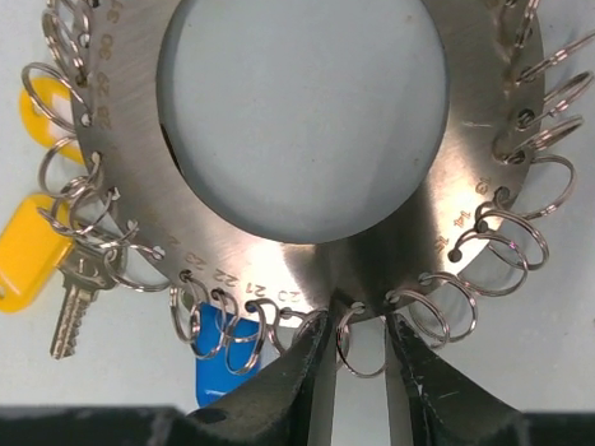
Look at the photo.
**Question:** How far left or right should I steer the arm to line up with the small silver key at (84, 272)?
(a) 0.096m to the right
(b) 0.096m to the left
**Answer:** (b) 0.096m to the left

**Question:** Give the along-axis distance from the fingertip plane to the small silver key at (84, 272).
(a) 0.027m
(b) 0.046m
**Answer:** (a) 0.027m

